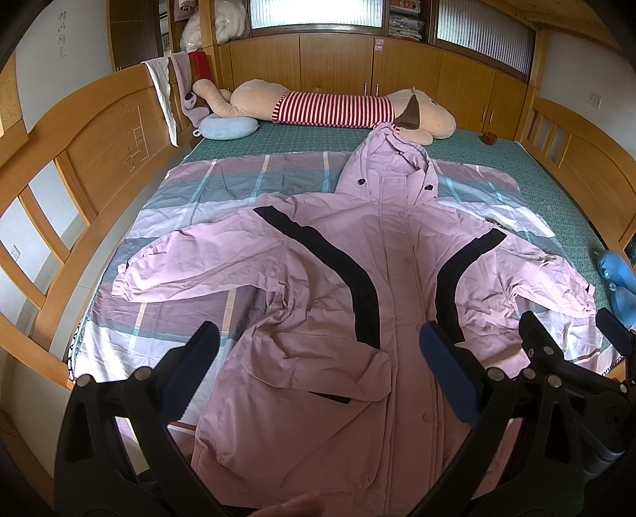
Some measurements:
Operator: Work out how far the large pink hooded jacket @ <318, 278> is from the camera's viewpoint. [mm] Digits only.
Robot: 425
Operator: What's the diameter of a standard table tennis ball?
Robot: A standard table tennis ball is 40 mm in diameter.
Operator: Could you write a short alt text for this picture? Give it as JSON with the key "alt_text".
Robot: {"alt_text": "Black robot grippers in front of a pink hooded jacket spread out on a bed, with a striped plush toy behind it"}
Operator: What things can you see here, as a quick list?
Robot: Jacket, bed, plush toy, blue pillow, wooden cupboards, robot grippers
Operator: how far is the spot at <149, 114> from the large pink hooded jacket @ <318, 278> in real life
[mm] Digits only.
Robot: 798
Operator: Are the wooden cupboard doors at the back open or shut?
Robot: They are shut.
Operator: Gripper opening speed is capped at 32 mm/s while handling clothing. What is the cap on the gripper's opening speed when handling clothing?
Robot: The gripper's opening speed is capped at 32 mm/s.
